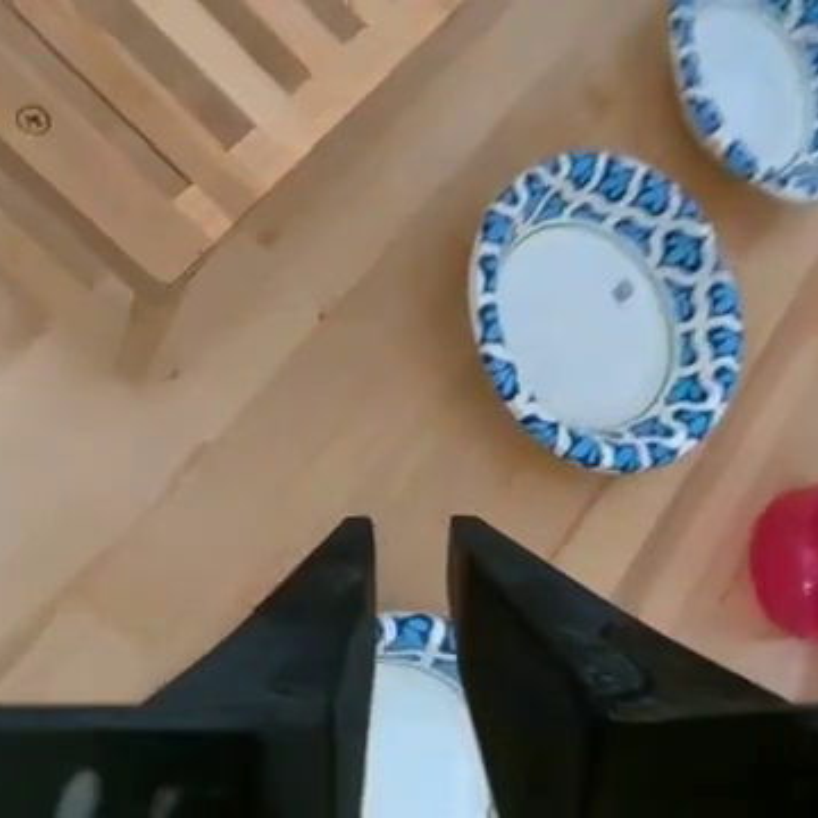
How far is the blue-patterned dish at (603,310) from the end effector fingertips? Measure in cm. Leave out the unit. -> 37.6
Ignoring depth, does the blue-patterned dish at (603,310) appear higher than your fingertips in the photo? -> yes
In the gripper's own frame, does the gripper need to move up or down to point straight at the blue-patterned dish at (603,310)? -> down
